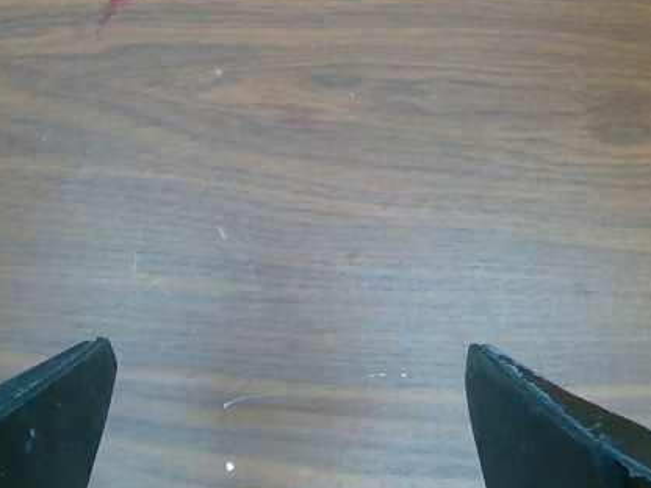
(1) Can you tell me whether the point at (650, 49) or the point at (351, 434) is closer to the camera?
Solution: the point at (351, 434)
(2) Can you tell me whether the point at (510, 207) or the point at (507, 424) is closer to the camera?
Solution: the point at (507, 424)
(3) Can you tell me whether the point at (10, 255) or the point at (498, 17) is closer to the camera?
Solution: the point at (10, 255)
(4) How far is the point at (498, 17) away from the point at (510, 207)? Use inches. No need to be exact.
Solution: ~4 in
